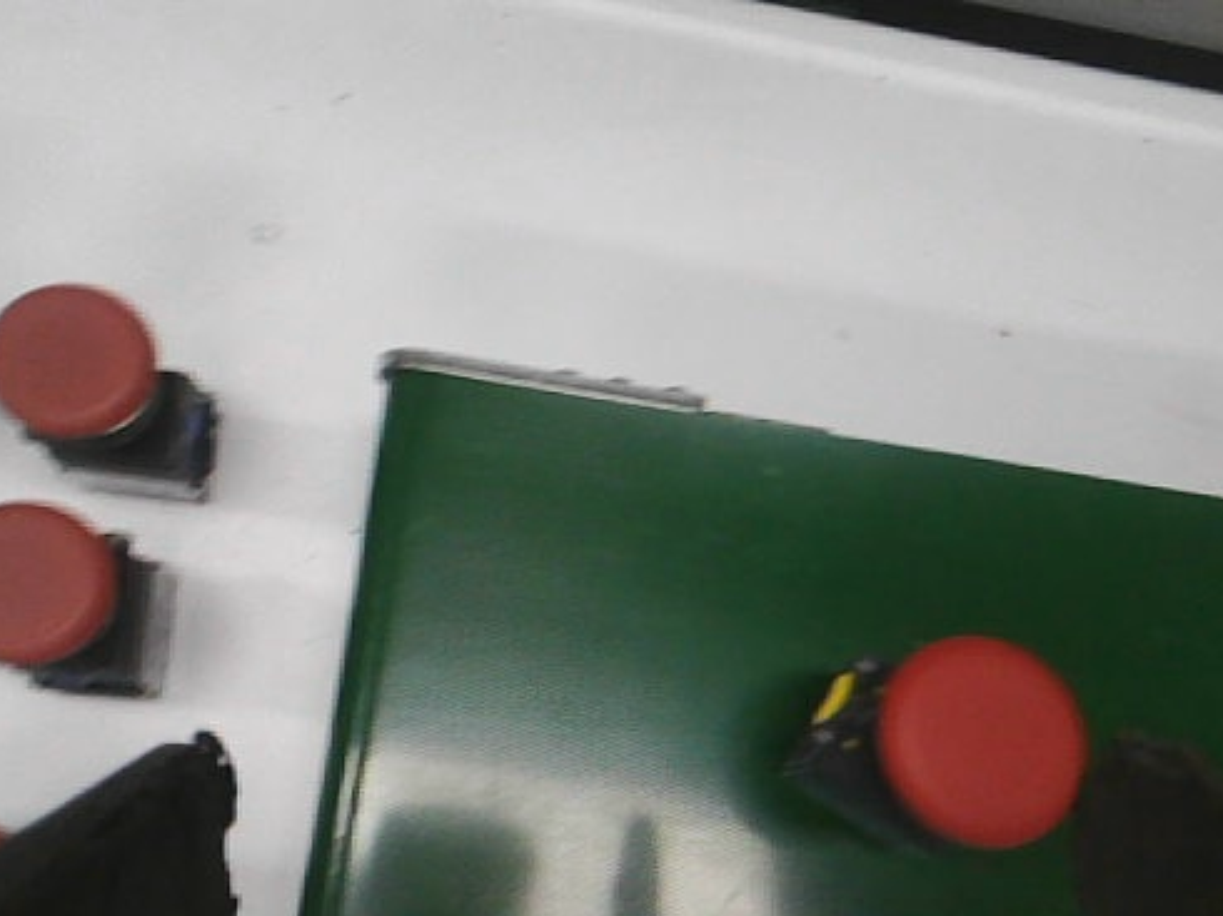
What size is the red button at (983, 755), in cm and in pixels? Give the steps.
Real size ~ 3.8 cm
Opposite edges: (983, 637), (983, 847)
Size in the image = 847 - 637 = 210 px
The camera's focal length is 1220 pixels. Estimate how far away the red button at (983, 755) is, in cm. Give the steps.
Depth = focal length * real size / size in the image = 1220 * 3.8 / 210 = 22.1 cm
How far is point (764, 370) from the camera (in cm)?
38.4
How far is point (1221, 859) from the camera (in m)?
0.093
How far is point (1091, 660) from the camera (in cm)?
30.4
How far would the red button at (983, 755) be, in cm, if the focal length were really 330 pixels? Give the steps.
Depth = focal length * real size / size in the image = 330 * 3.8 / 210 = 6.0 cm
